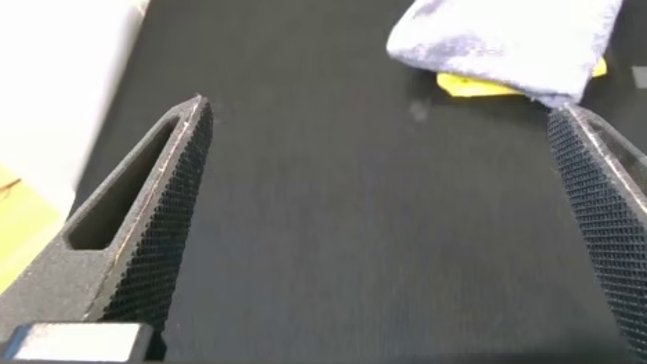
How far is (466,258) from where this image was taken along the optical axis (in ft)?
1.110

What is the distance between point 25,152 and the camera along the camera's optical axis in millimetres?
442

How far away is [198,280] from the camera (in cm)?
37.7

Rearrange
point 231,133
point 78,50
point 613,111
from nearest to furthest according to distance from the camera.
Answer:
point 613,111
point 231,133
point 78,50

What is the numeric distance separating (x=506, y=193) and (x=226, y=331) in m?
0.248

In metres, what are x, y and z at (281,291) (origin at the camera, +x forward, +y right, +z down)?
(0.354, -0.033, 0.085)

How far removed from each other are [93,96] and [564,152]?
0.575 metres

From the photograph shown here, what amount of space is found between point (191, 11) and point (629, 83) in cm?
58.9

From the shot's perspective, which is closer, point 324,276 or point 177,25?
point 324,276

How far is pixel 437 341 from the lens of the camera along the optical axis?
0.306 meters

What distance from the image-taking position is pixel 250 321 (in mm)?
343

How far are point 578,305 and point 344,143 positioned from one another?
239mm

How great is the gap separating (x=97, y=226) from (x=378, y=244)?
11.47 inches

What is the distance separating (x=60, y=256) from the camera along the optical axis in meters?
0.077

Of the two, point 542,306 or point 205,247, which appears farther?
point 205,247

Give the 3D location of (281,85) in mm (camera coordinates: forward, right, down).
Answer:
(516, -49, -113)

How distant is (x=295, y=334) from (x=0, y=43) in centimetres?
40.6

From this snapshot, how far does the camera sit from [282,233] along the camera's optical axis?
0.387 meters

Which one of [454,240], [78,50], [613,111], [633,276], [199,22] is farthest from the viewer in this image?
[199,22]

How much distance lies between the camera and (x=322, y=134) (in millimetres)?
451

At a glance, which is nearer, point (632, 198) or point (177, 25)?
point (632, 198)

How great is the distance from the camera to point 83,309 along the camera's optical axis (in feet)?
0.225

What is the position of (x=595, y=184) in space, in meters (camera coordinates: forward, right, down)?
(0.099, 0.062, 0.001)
